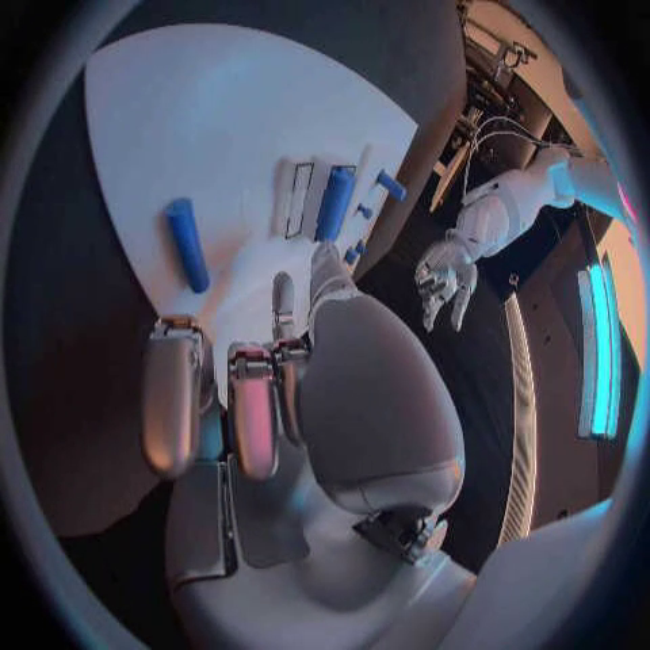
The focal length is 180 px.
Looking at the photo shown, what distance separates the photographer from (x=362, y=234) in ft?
1.08

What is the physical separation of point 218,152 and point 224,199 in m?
0.03

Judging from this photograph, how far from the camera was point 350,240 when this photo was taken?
0.30 m

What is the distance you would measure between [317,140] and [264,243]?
0.09 metres

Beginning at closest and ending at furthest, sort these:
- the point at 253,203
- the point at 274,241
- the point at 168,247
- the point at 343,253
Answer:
1. the point at 168,247
2. the point at 253,203
3. the point at 274,241
4. the point at 343,253

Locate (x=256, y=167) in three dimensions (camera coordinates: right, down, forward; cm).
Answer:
(-4.3, -8.5, 10.1)

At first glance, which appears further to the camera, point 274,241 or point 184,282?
point 274,241

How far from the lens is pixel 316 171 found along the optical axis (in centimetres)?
12.7

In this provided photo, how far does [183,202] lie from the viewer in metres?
0.07

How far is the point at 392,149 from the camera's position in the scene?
21.3 centimetres

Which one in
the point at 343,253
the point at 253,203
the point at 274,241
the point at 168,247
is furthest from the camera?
the point at 343,253

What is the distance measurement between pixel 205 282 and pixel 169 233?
0.123 feet

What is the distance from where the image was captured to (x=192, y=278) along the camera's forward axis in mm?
102

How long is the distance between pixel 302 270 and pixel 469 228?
1.188 feet

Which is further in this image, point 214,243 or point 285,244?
point 285,244

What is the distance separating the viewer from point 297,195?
136 mm

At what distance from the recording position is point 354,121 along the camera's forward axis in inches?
5.19

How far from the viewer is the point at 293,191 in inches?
5.15

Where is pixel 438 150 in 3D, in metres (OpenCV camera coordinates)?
(0.371, -0.439, 0.404)

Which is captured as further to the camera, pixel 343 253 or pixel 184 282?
pixel 343 253

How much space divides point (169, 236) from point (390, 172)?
322 mm

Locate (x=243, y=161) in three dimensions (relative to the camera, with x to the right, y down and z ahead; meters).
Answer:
(-0.049, -0.082, 0.091)
